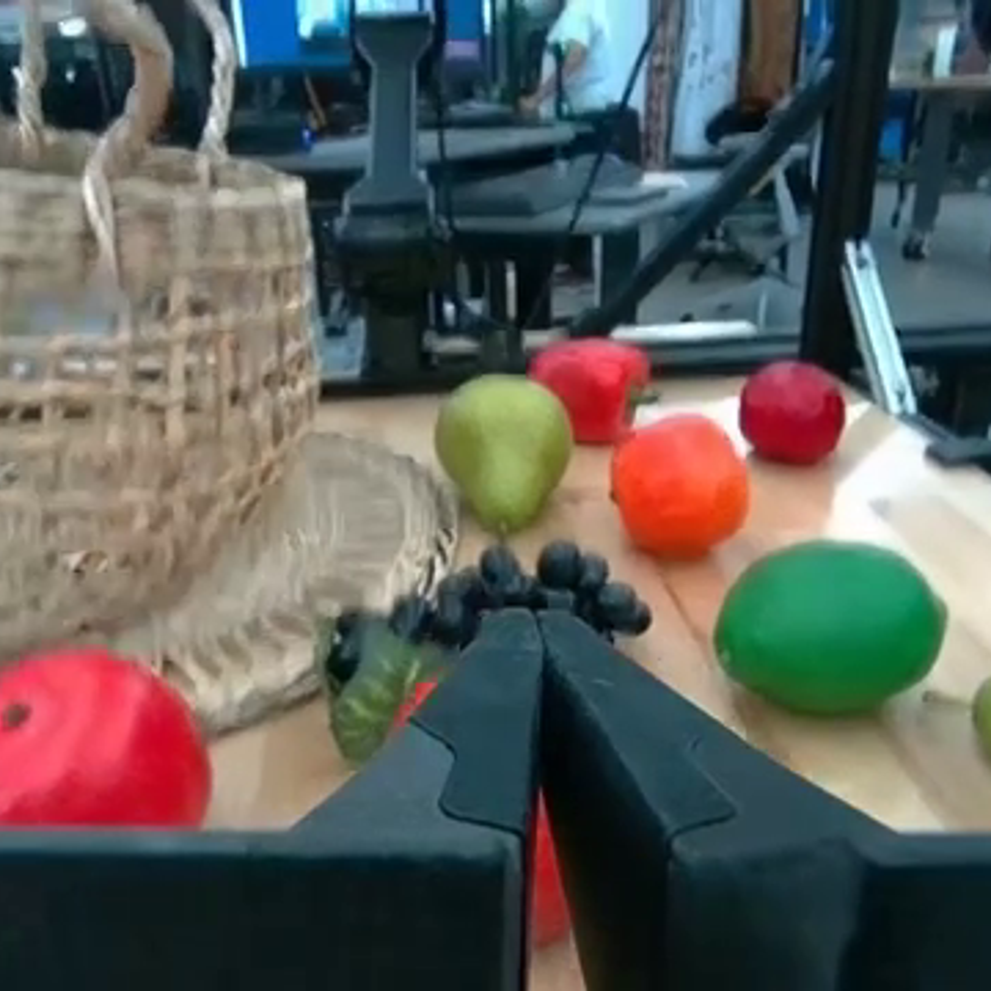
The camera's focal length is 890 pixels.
What's the left-right separation from the fingertips to the orange fruit at column 678, row 472? Round it. Reply in plain English.
Answer:
Compared with the fingertips, the orange fruit at column 678, row 472 sits off to the side by 10 cm to the right.
Give the horizontal offset in the image from the fingertips to the green lime at column 832, row 615. Round it. Reply in plain English.
Answer:
To line the gripper up with the green lime at column 832, row 615, it needs to move 13 cm to the right.
Straight-line distance, gripper fingertips to the pear at column 502, row 439? Round it. Reply in plain English.
Answer:
The distance separating the pear at column 502, row 439 from the fingertips is 39 cm.
how far forward must the claw go to be level with the orange fruit at column 678, row 472
Round it. Reply in plain English.
Answer:
For the fingertips to be even with the orange fruit at column 678, row 472, the arm must advance 32 cm.
If the end effector travels 50 cm straight along where it's pointed, does it stop short of the green lime at column 832, row 615? Yes or no?
Answer:
no
